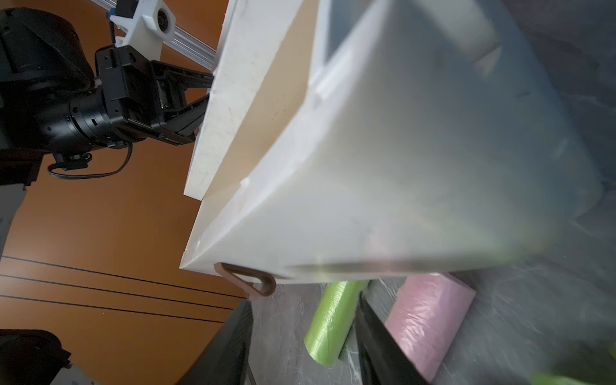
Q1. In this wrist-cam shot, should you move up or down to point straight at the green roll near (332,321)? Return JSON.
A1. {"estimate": "down"}

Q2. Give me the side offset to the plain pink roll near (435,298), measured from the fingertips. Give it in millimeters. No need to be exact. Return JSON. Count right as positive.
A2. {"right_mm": 112}

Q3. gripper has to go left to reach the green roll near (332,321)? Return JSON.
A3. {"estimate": false}

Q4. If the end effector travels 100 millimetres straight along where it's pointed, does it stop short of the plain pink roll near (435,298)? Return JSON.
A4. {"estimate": false}

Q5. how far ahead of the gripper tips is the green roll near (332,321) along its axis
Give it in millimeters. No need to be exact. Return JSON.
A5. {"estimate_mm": 114}

